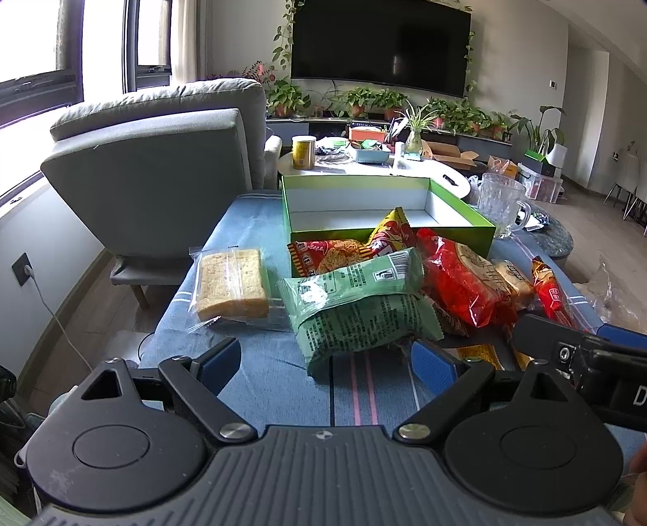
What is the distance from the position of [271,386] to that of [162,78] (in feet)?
7.830

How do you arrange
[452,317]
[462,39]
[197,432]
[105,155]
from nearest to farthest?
[197,432], [452,317], [105,155], [462,39]

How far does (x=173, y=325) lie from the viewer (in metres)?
0.285

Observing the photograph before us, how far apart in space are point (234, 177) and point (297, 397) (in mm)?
533

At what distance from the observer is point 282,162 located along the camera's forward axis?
1.131m

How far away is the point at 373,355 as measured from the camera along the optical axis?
10.61 inches

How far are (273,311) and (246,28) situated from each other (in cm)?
262.7

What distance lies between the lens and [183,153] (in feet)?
1.815

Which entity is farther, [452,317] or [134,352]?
[134,352]

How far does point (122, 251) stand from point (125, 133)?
47.4 centimetres

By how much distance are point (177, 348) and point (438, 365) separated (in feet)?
0.797

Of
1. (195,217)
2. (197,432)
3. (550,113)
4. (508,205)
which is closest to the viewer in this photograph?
(197,432)

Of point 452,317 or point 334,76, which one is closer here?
point 452,317

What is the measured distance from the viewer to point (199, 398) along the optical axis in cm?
7.0

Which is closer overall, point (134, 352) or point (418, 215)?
point (418, 215)

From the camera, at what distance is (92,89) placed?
3.393 ft

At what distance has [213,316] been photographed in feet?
0.937

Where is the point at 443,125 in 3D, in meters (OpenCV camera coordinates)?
(1.067, -1.226, 2.375)

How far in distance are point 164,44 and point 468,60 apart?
258.0 cm

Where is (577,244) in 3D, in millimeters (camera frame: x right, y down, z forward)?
(1934, -158, 1730)

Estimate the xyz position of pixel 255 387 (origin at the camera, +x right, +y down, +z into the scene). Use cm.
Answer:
(-5.7, 10.3, 23.4)

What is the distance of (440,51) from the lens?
209.6cm

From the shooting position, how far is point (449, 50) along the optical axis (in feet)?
6.848
